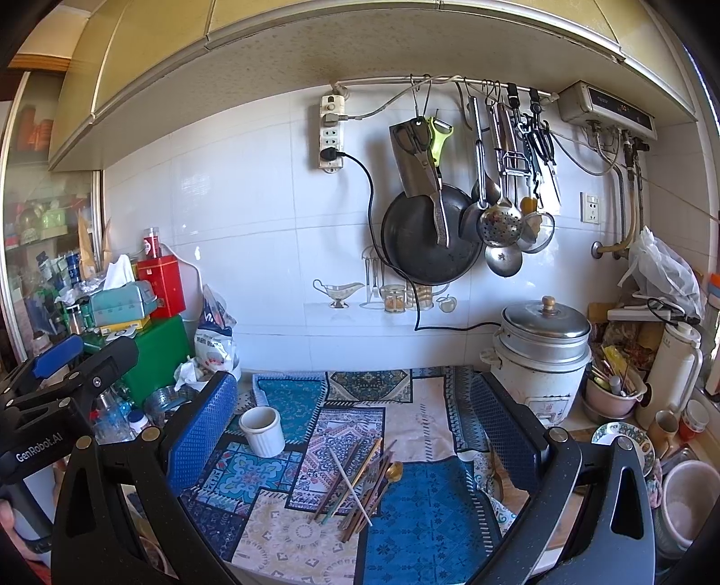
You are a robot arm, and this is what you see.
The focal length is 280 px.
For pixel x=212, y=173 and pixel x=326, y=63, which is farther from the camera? pixel x=212, y=173
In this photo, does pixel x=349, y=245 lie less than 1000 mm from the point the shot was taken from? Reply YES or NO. YES
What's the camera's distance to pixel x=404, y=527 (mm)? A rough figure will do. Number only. 346
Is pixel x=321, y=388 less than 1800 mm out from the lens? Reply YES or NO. YES
